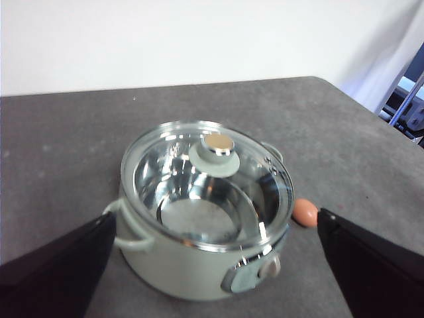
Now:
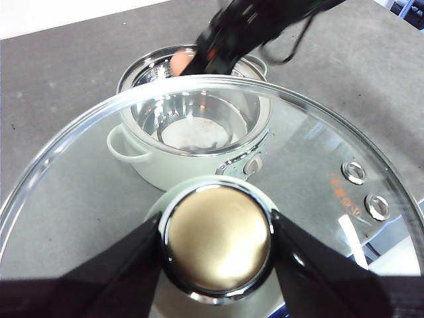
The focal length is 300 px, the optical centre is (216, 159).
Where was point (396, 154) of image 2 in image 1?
hidden
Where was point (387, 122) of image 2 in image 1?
[399, 229]
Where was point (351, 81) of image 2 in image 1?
[357, 182]
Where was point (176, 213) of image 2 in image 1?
moved
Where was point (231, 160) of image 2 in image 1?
[246, 259]
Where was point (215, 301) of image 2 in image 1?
out of view
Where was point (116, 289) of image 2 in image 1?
on the gripper
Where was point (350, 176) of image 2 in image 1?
hidden
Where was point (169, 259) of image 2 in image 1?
moved
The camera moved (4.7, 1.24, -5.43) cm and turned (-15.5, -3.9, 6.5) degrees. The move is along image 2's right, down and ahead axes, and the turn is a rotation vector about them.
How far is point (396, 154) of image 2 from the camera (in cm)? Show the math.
Match in image 1: hidden, so can't triangulate
Depth by eye ~ 60.0 cm
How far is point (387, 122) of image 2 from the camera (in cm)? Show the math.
Match in image 1: (399, 229)
Lens distortion: small
Corrected for the turn = (399, 229) rotated by (15.5, 3.9, -6.5) degrees = (427, 125)
Parallax in x = 427 - 387 = 40 px
Pixels from centre = 427 - 216 = 211 px
Depth = (focal length * move right - pixels from centre * move ahead) / parallax = (300 * 4.7 - 211 * (-5.43)) / 40 = (1410 - (-1145.73)) / 40 = 2555.73 / 40 = 63.9 cm
